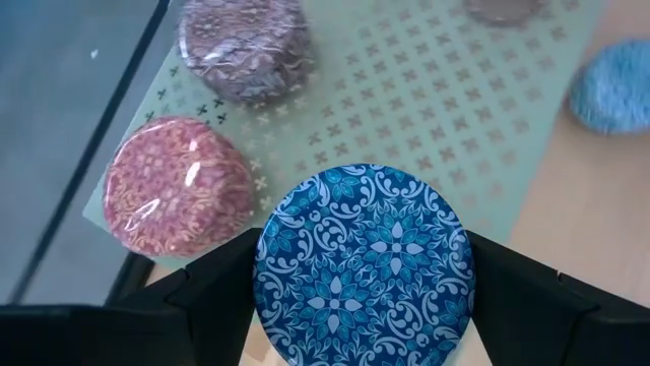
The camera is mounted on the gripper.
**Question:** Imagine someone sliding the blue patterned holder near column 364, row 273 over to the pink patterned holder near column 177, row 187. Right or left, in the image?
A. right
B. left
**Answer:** B

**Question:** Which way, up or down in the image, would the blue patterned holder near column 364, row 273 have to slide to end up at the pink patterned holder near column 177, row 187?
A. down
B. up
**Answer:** B

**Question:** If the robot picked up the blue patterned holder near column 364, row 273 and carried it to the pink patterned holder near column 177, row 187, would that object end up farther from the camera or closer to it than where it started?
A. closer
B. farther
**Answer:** B

